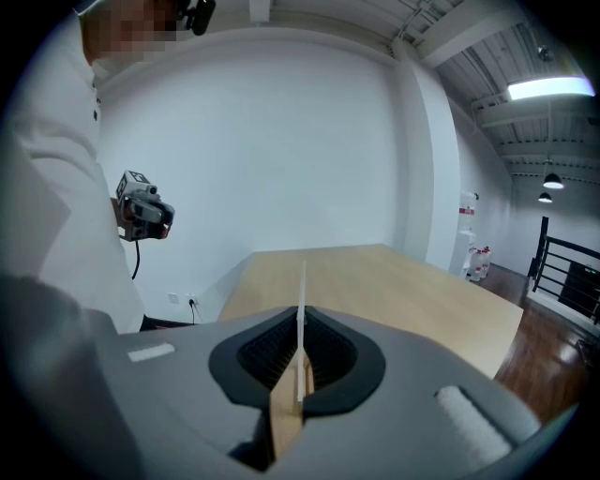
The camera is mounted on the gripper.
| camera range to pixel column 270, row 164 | 84.6 cm |
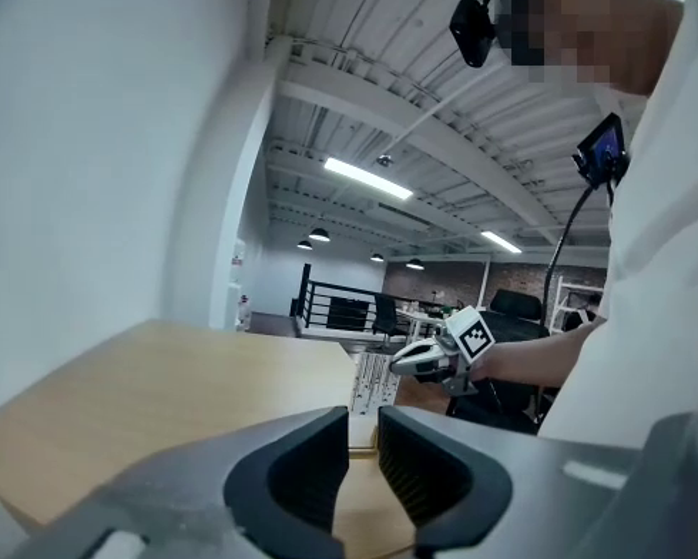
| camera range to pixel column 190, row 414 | 37.0 cm |
